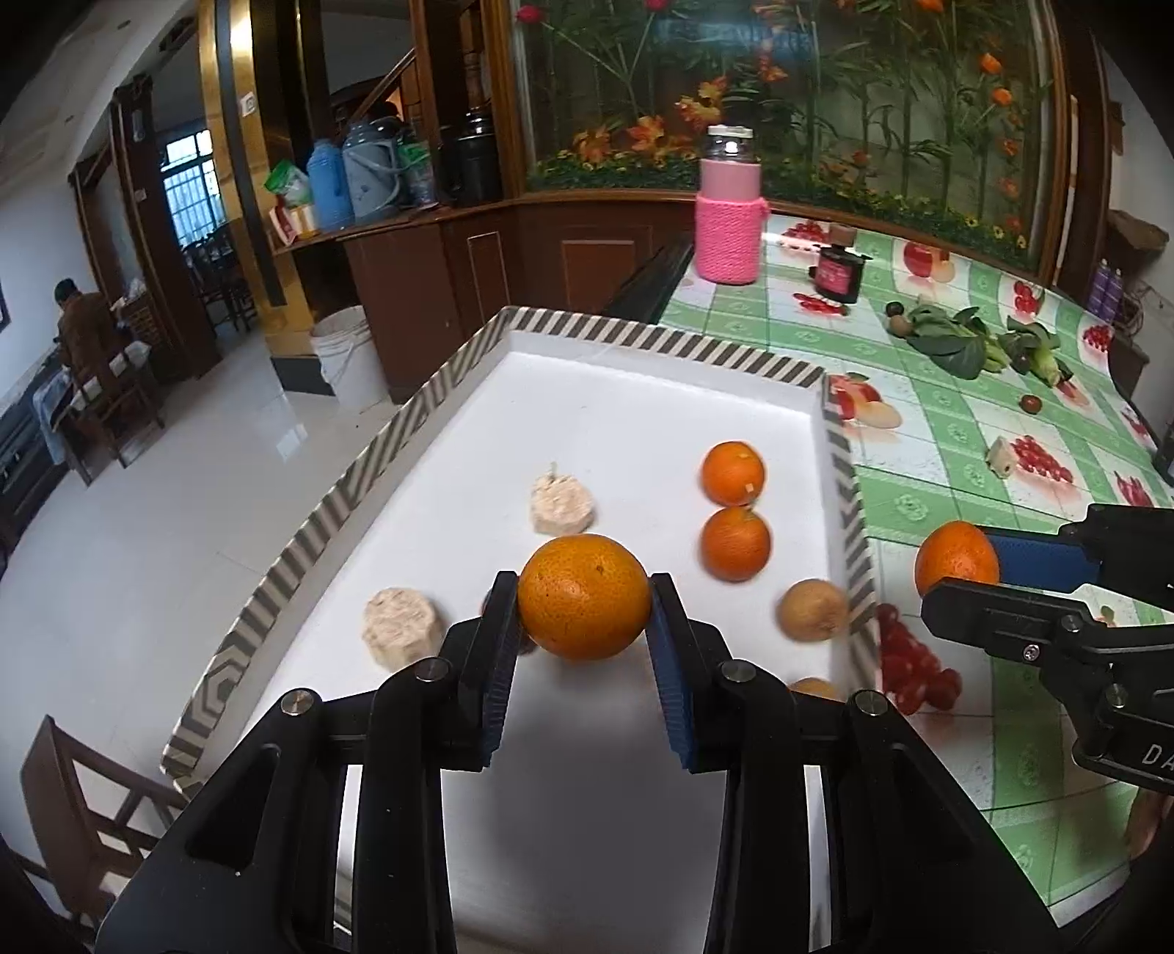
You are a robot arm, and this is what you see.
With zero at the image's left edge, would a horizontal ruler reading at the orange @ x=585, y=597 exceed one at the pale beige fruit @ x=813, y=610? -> No
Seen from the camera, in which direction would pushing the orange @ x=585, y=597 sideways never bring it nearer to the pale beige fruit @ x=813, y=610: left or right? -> Left
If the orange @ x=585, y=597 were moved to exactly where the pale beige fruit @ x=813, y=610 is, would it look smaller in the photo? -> Yes
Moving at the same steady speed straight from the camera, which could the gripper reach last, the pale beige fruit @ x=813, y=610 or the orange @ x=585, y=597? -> The pale beige fruit
